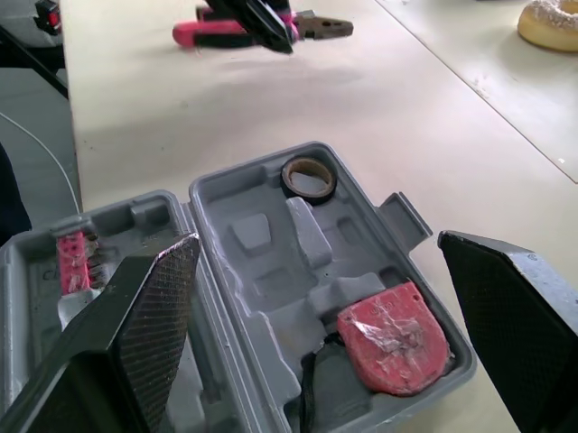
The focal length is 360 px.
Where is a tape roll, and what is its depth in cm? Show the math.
Pixel: (312, 170)
Edge pixels: (282, 171), (335, 188)
Span in pixels = sqrt((335 - 282)^2 + (188 - 171)^2) = 56 px
True span: about 4.3 cm
Depth = focal length * true span / span in pixels = 360 * 4.3 / 56 = 27.6 cm
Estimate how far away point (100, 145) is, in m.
0.314
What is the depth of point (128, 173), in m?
0.296
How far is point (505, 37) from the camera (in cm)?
42.6
